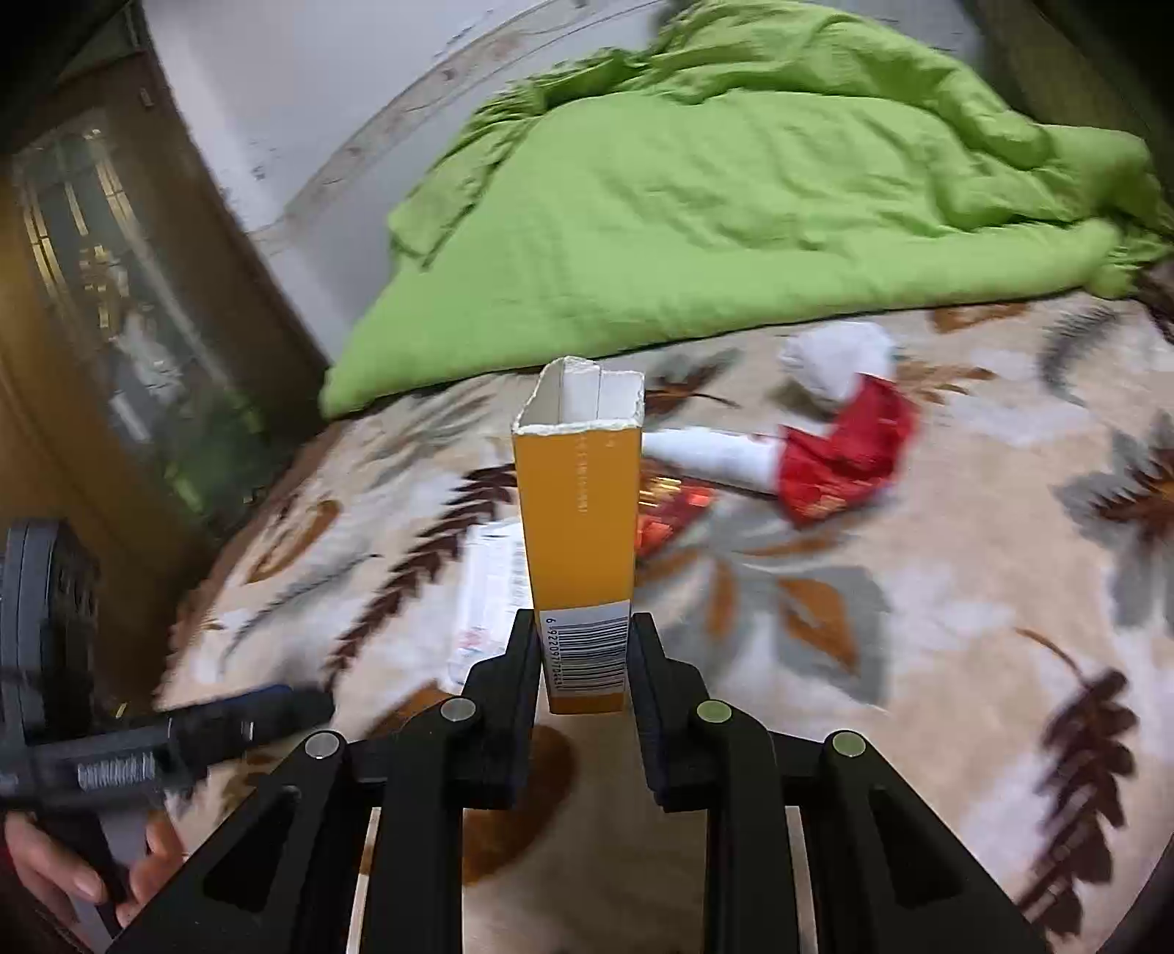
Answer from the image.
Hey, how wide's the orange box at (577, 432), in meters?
around 0.023 m
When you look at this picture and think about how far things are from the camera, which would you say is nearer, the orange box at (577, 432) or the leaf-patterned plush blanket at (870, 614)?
the orange box
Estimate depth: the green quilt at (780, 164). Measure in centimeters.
around 34.1 cm
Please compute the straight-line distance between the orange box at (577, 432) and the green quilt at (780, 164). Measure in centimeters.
around 49.0 cm
